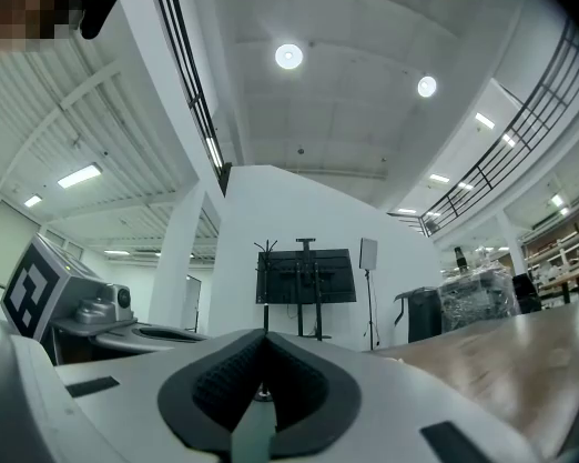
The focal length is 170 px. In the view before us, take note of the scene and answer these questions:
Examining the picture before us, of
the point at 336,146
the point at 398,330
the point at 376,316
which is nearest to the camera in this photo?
the point at 398,330

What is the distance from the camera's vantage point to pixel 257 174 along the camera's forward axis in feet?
9.928

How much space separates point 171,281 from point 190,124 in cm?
159.0

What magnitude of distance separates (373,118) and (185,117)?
16.299 feet

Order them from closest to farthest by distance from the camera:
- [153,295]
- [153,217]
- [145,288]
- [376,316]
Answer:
[153,295], [376,316], [153,217], [145,288]

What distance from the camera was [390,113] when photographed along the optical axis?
3980 mm

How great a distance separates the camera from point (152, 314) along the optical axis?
3.458 feet

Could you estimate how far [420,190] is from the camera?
217.83 inches

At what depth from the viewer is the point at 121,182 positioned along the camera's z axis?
5.734 ft

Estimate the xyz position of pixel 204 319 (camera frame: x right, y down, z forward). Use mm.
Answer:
(-2188, 2281, 3660)

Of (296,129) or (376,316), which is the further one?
(296,129)

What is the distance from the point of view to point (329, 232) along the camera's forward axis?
8.573 ft

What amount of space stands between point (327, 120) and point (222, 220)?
424.2 cm

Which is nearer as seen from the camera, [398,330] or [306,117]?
[398,330]

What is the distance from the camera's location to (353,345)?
6.225 ft

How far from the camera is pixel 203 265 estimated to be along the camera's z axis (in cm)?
431.0

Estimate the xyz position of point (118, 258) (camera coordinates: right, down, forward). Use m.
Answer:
(-5.830, 0.786, 3.965)

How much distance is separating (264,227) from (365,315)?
1.961 meters

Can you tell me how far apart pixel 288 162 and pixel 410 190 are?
470.1 cm

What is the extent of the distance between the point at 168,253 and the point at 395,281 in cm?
306.9

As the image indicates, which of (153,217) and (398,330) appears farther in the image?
(153,217)

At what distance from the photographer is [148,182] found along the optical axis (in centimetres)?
191.8

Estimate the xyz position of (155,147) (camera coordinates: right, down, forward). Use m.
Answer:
(-1.504, -1.025, 1.492)
